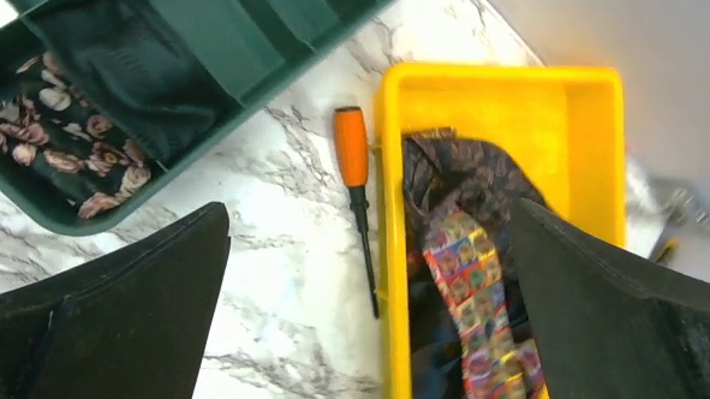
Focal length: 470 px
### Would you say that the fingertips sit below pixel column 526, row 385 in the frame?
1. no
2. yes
1.

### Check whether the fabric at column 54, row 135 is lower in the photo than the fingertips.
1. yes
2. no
2.

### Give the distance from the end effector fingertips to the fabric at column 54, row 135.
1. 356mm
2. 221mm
2.

